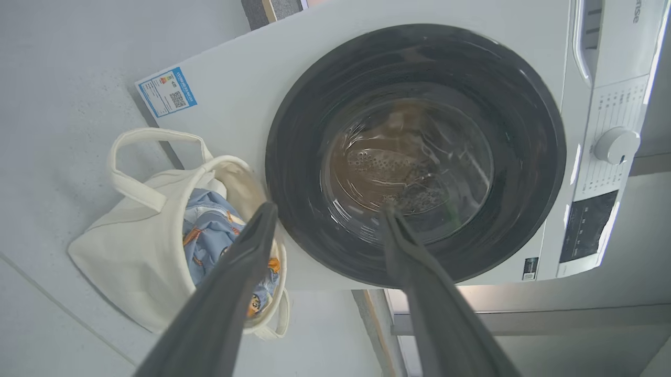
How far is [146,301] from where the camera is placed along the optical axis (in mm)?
359

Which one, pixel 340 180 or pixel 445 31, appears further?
pixel 340 180

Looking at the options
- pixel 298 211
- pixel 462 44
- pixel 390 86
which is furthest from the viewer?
pixel 298 211

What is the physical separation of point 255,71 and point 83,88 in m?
0.284

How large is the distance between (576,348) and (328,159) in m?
2.103

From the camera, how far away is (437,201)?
49.0 centimetres

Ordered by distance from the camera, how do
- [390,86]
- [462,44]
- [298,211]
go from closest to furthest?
[462,44] → [390,86] → [298,211]

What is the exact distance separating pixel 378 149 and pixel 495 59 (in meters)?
0.218

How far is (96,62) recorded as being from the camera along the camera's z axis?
416mm

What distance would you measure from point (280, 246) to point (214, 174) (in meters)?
0.190

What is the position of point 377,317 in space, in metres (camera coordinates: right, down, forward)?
(0.288, 0.870, 1.638)

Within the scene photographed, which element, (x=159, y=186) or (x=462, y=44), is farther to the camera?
(x=159, y=186)

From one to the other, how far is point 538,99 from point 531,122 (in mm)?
36

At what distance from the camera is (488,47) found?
30.4 centimetres

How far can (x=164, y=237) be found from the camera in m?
0.309

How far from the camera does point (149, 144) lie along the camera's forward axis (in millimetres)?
488

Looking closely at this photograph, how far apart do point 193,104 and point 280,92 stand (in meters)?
0.167

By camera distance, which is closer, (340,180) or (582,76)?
(582,76)

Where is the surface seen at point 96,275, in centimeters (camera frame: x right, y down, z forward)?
(-33.4, 13.3, 34.9)

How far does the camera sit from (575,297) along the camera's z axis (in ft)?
4.633

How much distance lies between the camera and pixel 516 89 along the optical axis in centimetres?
33.0

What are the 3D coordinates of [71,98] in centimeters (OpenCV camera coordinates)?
(-40.4, -13.0, 37.8)

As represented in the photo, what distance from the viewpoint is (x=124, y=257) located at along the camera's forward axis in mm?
320
